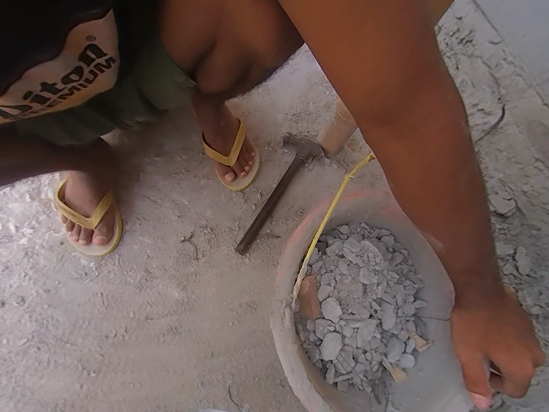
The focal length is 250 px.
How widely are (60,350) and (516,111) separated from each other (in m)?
1.025

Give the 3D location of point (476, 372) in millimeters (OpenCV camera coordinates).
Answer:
(221, 182, 279)

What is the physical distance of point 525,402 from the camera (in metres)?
0.370

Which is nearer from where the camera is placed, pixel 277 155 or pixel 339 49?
pixel 339 49

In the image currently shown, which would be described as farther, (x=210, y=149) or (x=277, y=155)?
(x=277, y=155)

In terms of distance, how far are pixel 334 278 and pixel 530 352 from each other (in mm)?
218

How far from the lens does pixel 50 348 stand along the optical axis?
47.8cm

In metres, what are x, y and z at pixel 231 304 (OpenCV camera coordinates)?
(-0.085, 0.195, 0.502)

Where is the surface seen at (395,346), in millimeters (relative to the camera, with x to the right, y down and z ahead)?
(178, 207, 374)

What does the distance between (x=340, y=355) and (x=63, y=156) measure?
0.505 m

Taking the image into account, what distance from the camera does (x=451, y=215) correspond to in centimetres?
22.9

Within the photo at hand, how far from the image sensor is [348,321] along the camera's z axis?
1.100ft

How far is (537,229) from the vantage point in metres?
0.535

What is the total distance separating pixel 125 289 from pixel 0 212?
1.071ft

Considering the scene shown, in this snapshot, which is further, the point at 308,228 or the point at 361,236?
the point at 361,236

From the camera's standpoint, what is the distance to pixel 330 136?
0.517 m

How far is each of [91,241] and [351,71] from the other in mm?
550

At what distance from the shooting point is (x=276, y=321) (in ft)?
0.981

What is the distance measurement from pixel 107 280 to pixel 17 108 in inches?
15.81

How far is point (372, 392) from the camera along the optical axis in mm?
351

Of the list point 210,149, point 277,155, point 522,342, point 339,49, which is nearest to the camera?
point 339,49

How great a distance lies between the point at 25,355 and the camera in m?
0.474

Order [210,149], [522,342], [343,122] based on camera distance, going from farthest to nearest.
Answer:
1. [210,149]
2. [343,122]
3. [522,342]
